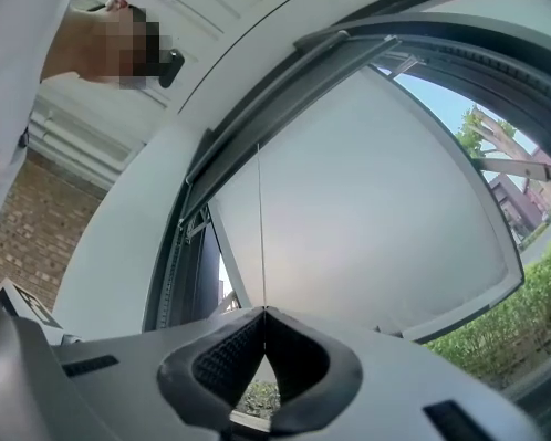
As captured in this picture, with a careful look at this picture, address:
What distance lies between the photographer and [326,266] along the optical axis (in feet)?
1.456

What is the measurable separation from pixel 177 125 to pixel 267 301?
1181 millimetres

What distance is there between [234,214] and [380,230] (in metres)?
0.510

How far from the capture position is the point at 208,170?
24.29 inches

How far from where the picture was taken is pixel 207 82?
941 millimetres

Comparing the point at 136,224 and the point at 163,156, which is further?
the point at 163,156

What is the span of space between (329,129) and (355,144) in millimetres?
102

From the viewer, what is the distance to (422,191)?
0.328 metres

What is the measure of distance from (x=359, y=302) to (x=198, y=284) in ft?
1.575

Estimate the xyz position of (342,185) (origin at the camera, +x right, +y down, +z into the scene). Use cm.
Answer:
(18.6, -9.9, 44.6)

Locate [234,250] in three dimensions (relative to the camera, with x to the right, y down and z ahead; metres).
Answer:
(-0.162, 0.117, 0.635)

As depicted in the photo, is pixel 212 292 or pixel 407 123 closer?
pixel 407 123

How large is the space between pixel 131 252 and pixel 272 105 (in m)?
0.656

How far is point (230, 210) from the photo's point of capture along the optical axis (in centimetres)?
67.1

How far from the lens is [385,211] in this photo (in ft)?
1.235

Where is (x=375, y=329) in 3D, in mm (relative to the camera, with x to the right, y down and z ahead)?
(255, 273, 343)

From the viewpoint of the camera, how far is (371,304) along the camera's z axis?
0.364m

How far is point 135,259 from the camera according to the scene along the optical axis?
418 mm

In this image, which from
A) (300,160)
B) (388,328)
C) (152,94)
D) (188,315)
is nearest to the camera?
(388,328)

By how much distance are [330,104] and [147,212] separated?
747mm

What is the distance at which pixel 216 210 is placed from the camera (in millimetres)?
695

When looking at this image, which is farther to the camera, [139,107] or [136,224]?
[139,107]

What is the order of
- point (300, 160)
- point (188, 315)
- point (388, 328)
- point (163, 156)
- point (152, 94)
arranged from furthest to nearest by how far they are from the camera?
point (152, 94)
point (163, 156)
point (300, 160)
point (188, 315)
point (388, 328)
